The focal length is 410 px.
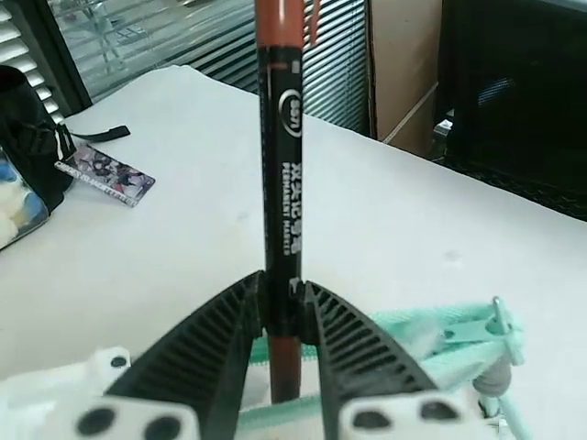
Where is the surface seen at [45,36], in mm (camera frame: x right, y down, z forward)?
(-344, -247, 554)

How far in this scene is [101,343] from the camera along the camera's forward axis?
363 millimetres

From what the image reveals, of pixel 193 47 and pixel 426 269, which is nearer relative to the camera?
pixel 426 269

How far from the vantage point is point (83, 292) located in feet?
1.317

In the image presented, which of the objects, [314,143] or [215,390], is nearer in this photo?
[215,390]

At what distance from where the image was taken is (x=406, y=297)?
37.8cm

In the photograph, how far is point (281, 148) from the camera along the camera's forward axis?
11.8 cm

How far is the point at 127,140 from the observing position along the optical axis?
57.2 cm

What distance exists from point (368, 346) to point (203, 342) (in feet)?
0.133

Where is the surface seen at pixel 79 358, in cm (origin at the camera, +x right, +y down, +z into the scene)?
(-19.0, 11.8, 35.5)

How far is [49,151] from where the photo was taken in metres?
0.450

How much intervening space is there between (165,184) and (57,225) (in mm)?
125

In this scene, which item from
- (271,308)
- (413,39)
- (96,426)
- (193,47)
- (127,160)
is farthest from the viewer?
(413,39)

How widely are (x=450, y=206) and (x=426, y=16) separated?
3.123 feet

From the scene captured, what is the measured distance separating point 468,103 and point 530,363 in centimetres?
39.9

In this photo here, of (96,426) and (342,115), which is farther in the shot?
(342,115)

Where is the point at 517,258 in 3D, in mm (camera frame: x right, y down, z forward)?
(209, 36, 402)

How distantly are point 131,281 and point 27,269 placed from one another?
11.5cm

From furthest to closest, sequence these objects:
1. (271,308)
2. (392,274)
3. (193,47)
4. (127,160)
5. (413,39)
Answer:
(413,39), (193,47), (127,160), (392,274), (271,308)

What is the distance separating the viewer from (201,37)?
79.2 cm

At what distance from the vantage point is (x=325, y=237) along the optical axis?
432mm

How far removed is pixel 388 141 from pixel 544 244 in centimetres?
89.2

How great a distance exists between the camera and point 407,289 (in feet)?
1.262
